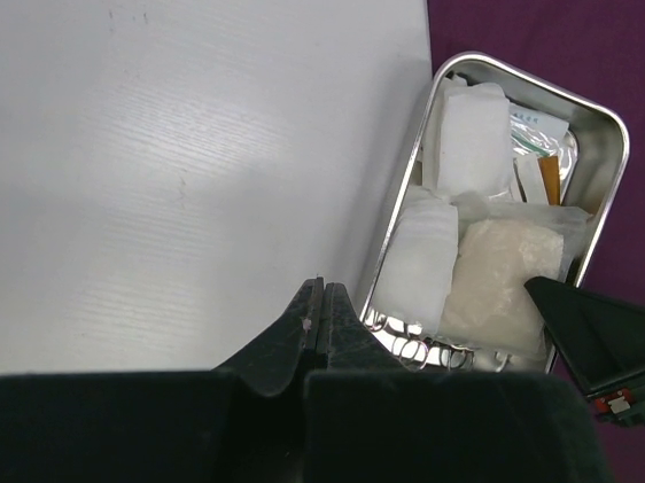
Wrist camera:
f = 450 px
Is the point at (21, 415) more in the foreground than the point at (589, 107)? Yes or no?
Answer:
Yes.
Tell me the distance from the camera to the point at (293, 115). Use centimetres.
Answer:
31.4
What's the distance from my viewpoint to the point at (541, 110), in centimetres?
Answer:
33.1
